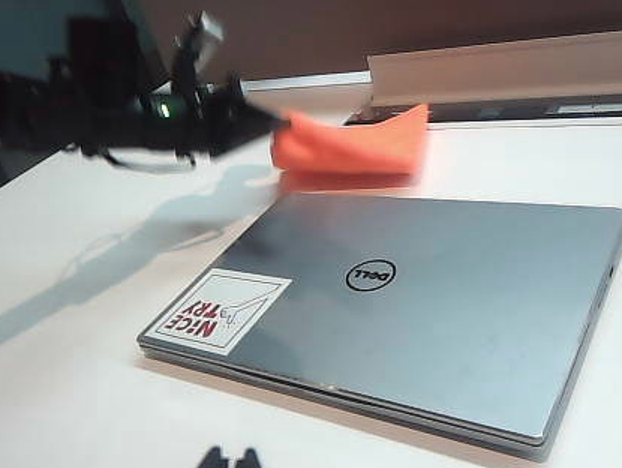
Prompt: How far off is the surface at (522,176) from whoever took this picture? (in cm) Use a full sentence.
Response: In camera coordinates, the surface at (522,176) has a depth of 63.7 centimeters.

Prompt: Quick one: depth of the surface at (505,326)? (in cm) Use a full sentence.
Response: The range from the camera to the surface at (505,326) is 44.4 centimeters.

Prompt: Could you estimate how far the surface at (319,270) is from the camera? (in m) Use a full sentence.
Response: The surface at (319,270) has a depth from the camera of 0.559 meters.

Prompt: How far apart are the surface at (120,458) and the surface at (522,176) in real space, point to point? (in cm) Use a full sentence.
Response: Going straight from the surface at (120,458) to the surface at (522,176) covers 42.1 centimeters.

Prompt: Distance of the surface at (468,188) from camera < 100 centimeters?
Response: Yes

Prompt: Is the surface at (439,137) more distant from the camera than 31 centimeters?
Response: Yes

